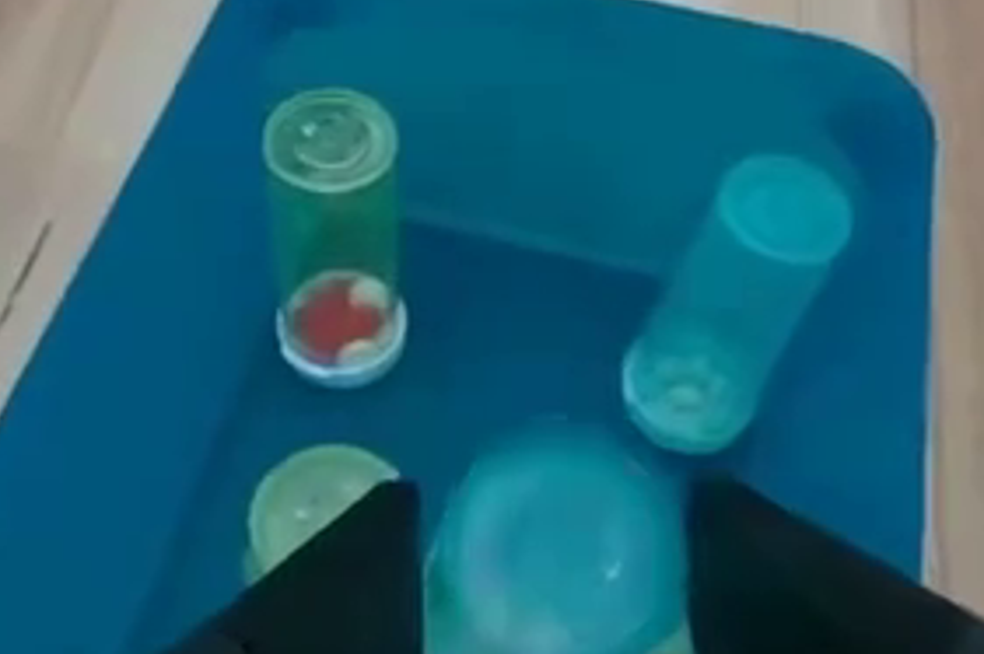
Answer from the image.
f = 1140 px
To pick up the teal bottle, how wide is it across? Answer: 2 cm
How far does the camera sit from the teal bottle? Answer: 20 cm
